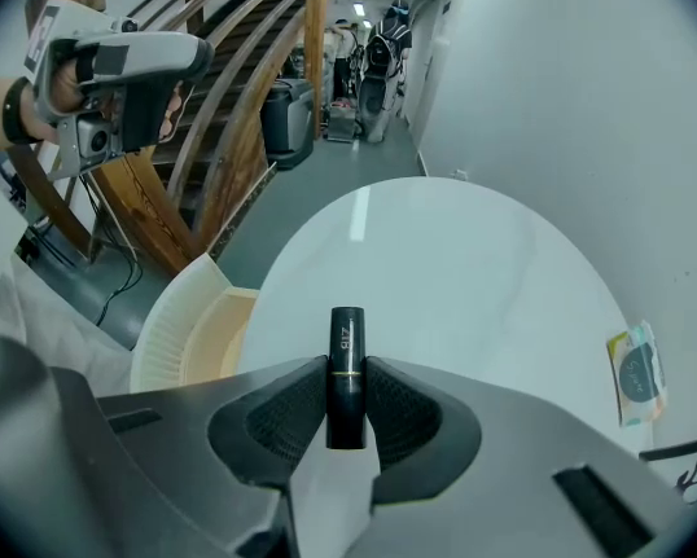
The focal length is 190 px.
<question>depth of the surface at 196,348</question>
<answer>0.247 m</answer>
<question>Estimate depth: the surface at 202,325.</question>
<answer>0.263 m</answer>
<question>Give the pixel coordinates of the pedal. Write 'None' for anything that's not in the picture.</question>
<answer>None</answer>
